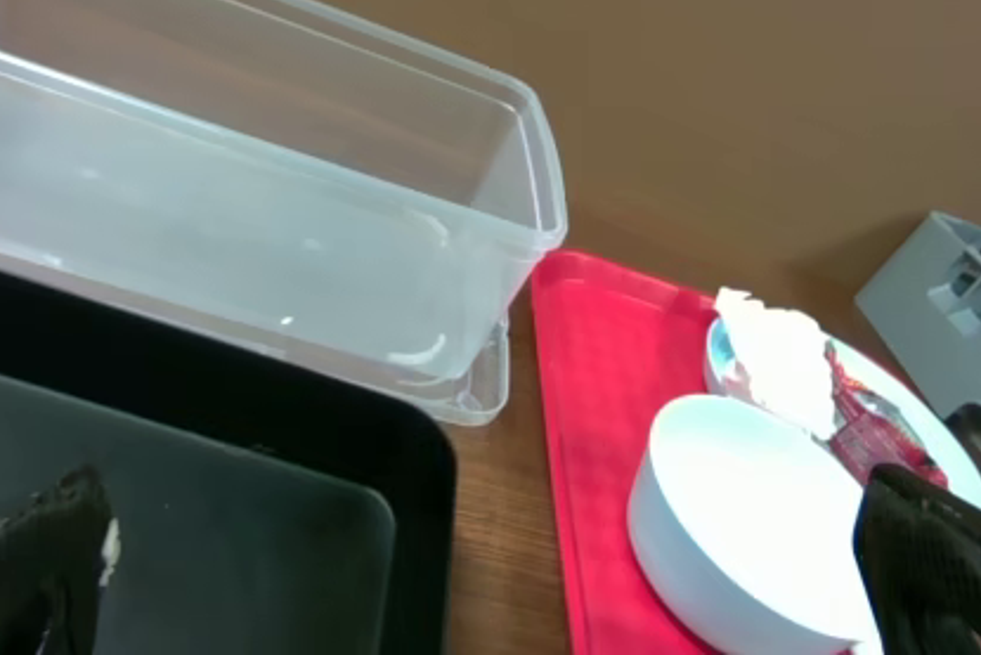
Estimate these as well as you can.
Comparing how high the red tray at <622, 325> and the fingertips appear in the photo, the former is higher.
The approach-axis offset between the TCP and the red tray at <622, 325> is 335 millimetres.
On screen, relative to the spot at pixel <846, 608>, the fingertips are higher.
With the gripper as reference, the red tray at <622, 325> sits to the right.
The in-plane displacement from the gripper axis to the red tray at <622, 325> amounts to 82 millimetres right and 191 millimetres down.
